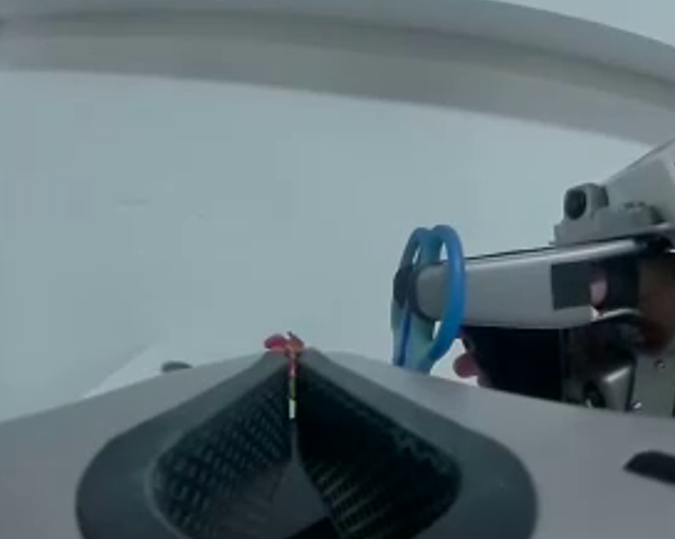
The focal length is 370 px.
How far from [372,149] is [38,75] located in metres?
0.863

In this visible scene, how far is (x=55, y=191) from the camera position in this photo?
28.91 inches

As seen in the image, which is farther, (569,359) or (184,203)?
(184,203)

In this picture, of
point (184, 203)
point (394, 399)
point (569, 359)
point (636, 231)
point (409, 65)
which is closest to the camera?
point (394, 399)

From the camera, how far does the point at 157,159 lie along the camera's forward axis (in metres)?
0.712

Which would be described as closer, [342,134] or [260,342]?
[342,134]

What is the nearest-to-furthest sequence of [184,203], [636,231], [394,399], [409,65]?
[394,399], [636,231], [409,65], [184,203]

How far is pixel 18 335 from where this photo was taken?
0.813 metres

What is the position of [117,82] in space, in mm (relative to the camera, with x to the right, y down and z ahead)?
(-499, -406, 680)

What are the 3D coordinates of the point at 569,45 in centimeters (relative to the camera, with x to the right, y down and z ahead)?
(47.7, -41.2, 59.7)

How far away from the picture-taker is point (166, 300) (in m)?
0.770

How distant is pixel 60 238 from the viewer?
0.755 meters

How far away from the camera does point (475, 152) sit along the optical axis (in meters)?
0.694

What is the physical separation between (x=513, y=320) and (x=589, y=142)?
2.434 feet

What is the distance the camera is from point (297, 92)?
67.9cm

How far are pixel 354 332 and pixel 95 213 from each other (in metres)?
0.630

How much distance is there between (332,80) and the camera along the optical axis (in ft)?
2.206

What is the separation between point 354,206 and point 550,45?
20.33 inches

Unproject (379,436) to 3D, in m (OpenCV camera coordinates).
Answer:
(0.010, 0.038, 0.085)

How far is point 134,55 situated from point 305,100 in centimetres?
41.9

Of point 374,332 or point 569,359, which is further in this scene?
point 374,332

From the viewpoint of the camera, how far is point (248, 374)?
0.101m

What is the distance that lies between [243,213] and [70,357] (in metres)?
0.591
